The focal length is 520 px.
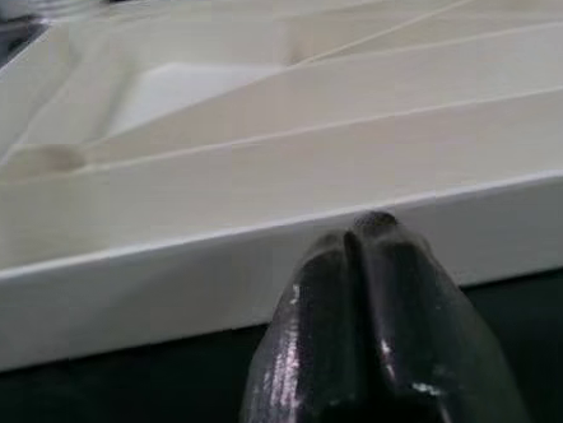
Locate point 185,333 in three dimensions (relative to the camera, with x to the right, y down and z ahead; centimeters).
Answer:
(-2.5, 3.2, 13.8)

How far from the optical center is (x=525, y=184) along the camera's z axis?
0.113 metres

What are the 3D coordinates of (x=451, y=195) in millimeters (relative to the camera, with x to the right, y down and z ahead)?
(39, -4, 116)

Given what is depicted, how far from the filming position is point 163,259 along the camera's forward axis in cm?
12.2

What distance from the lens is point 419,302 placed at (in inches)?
2.63

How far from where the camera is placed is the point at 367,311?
71 mm

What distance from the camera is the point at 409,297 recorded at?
0.067 m

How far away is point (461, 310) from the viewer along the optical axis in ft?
0.225

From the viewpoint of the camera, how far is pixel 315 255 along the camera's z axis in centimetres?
8.1

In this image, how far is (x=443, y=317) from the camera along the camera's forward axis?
2.58 inches

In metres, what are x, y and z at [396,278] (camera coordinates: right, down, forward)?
(0.016, 0.009, 0.071)

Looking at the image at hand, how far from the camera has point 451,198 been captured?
0.381ft
